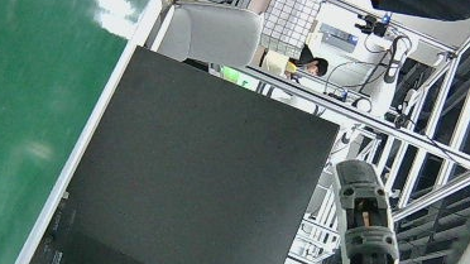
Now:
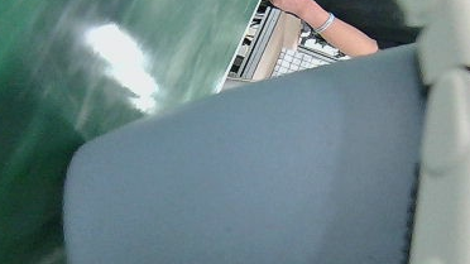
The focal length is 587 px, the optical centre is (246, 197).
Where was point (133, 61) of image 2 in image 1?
out of view
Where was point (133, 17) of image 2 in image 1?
out of view
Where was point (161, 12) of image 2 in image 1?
out of view
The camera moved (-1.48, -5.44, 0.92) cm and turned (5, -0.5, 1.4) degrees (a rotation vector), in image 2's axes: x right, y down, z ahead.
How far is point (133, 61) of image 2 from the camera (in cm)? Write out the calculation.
In image 1: out of view, so can't triangulate
Estimated depth ≈ 16.8 cm
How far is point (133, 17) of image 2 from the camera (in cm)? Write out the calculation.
In image 1: out of view, so can't triangulate
Estimated depth ≈ 15.5 cm
